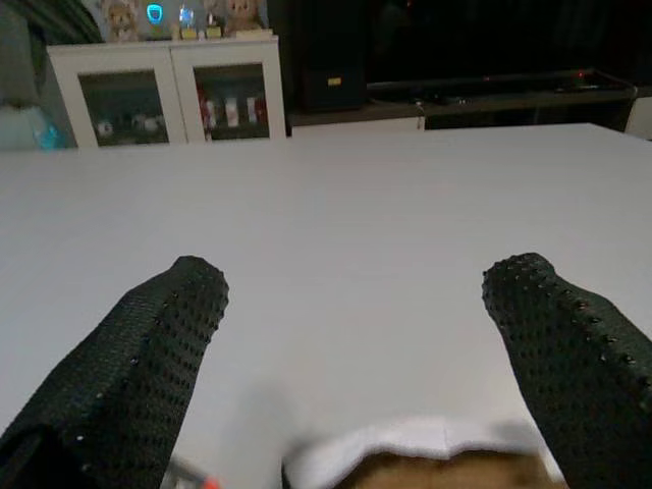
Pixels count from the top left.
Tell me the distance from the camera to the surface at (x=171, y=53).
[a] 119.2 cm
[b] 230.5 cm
a
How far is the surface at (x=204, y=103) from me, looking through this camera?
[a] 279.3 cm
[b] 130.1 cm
b
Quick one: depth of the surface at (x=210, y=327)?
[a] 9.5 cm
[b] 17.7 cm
a
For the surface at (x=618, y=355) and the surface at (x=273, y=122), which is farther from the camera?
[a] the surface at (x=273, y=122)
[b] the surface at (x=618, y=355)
a
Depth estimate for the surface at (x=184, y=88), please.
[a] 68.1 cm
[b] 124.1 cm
b
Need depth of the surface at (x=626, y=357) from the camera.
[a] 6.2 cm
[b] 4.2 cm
a
